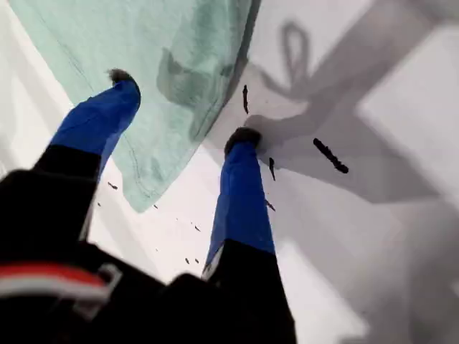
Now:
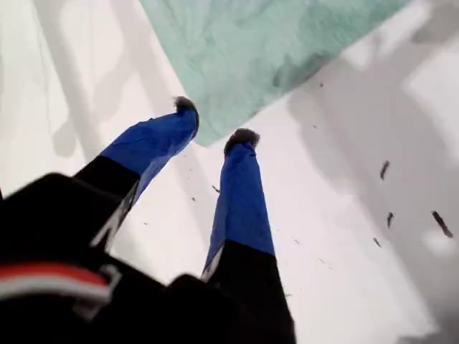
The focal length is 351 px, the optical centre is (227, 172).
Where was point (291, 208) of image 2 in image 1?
[190, 195]
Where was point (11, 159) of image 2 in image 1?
out of view
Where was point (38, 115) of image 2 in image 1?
out of view
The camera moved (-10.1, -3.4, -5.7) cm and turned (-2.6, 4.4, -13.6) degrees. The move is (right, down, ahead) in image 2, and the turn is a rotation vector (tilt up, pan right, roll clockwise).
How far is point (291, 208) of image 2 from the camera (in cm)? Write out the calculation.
In image 1: (190, 195)
Lens distortion: small
With the camera's turn undone = (190, 195) rotated by (2.6, -4.4, 13.6) degrees = (160, 167)
Parallax in x = 160 - 291 = -131 px
Pixels from centre = 160 - 227 = -67 px
Depth = (focal length × move right - pixels from centre × move ahead) / parallax = (351 × (-10.1) - (-67) × (-5.7)) / (-131) = (-3545.1 - 381.9) / (-131) = -3927 / (-131) = 30.0 cm
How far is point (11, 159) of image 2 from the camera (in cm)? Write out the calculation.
In image 1: out of view, so can't triangulate
Estimated depth ≈ 72.5 cm
